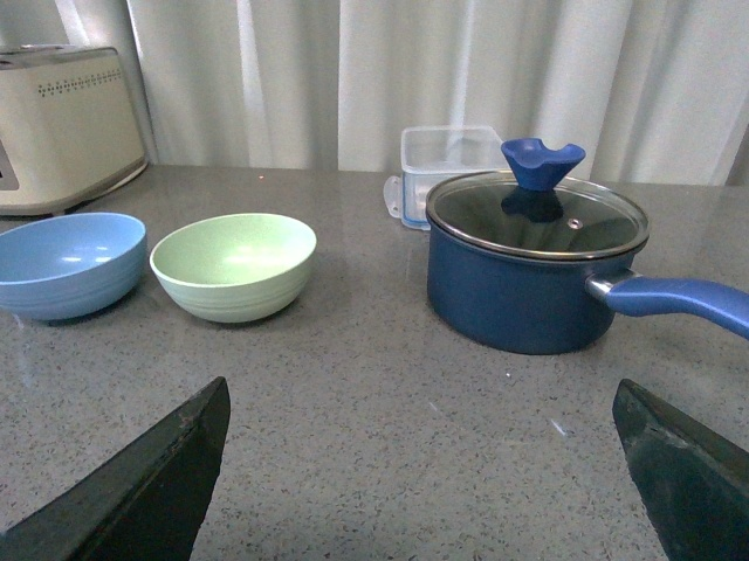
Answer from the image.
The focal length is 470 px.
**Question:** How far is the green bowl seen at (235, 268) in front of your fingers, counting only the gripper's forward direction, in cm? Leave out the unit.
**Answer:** 31.5

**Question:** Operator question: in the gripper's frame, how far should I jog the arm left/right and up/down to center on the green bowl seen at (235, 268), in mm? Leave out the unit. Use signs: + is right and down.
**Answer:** (-141, 137)

